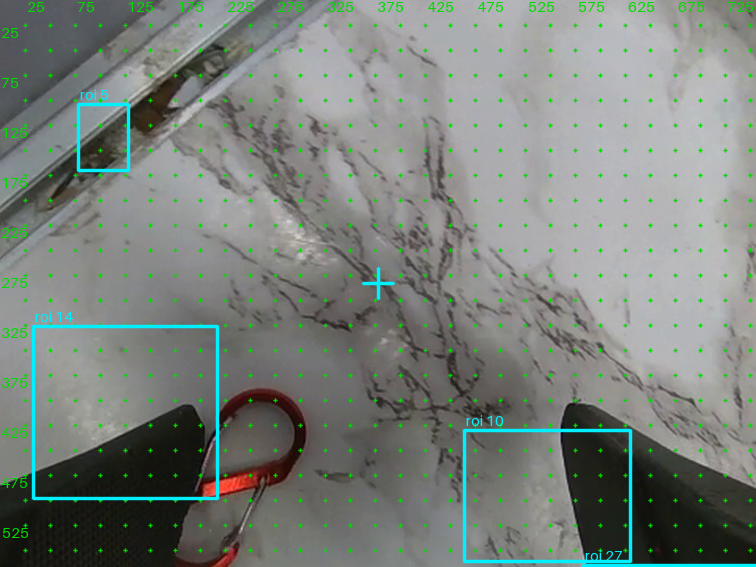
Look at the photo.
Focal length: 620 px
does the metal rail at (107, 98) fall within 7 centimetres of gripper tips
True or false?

false

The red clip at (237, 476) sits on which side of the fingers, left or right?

left

